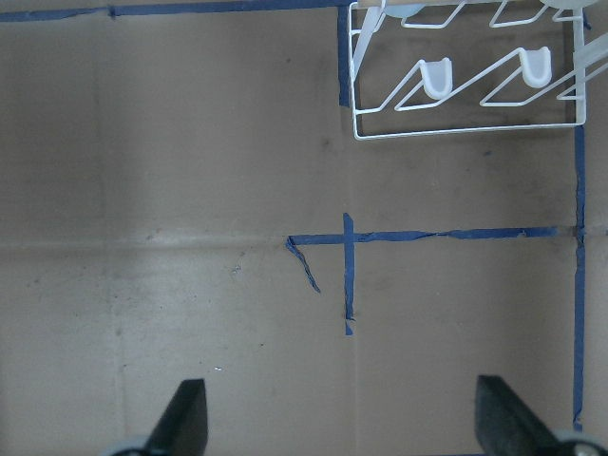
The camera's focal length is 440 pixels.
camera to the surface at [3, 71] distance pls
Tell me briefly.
In camera coordinates, the surface at [3, 71] has a depth of 44.9 centimetres.
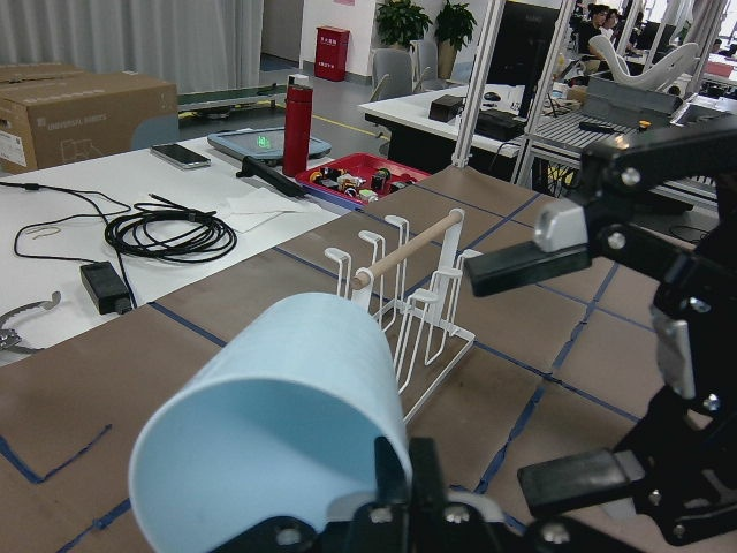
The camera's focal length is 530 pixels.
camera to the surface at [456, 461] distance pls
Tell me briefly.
In camera coordinates, the surface at [456, 461] has a depth of 55.2 centimetres.
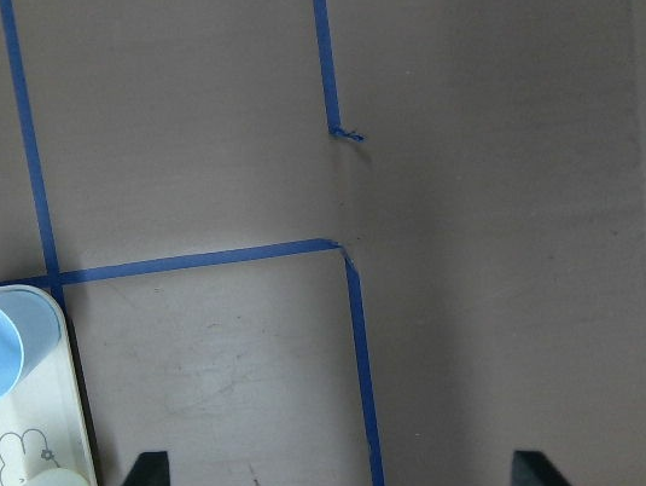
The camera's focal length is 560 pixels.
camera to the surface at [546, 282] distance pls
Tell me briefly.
In camera coordinates, the surface at [546, 282] has a depth of 45.3 centimetres.
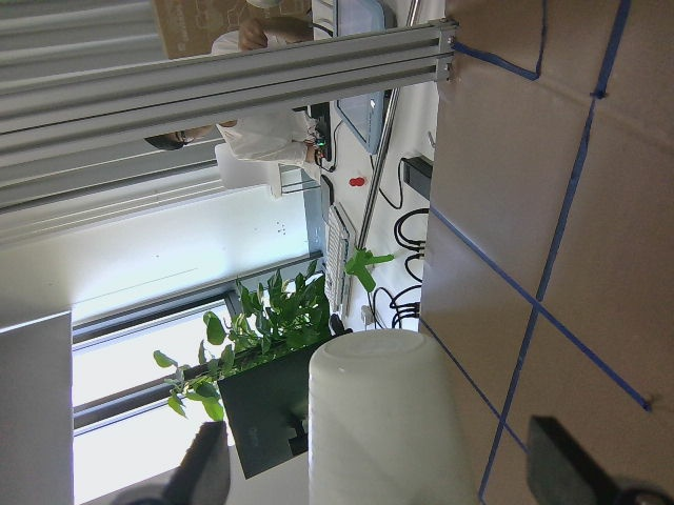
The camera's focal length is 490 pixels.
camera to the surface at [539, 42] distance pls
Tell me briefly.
In camera coordinates, the surface at [539, 42] has a depth of 46.5 centimetres.
